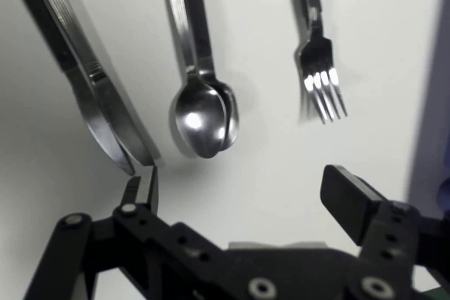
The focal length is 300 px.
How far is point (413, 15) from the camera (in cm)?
23.7
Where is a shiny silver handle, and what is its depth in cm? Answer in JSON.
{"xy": [186, 46], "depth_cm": 23.4}
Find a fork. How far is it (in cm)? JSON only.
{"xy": [314, 56], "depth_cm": 23.9}
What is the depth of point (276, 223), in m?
0.33
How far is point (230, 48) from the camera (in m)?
0.24
